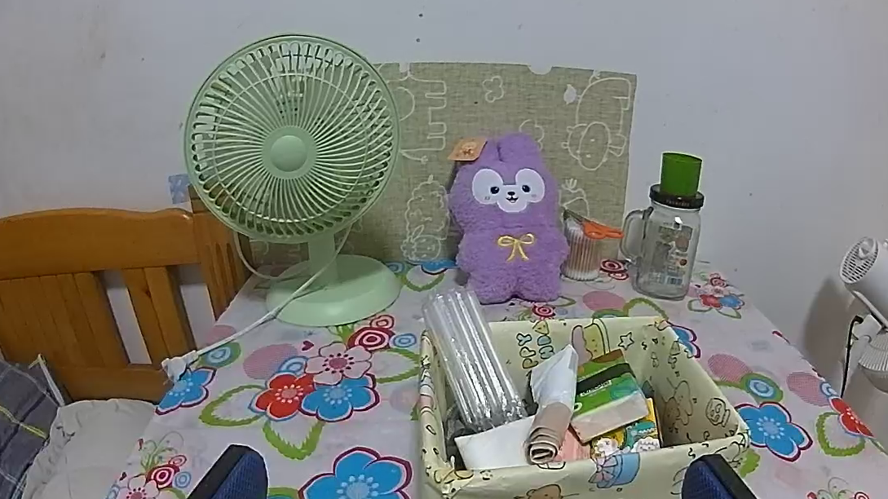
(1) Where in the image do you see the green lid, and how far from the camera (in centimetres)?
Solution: (x=681, y=174), 56.4 cm
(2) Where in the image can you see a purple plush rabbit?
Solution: (x=508, y=230)
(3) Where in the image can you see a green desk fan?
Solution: (x=294, y=162)
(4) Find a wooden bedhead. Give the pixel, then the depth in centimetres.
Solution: (x=56, y=283), 65.9 cm
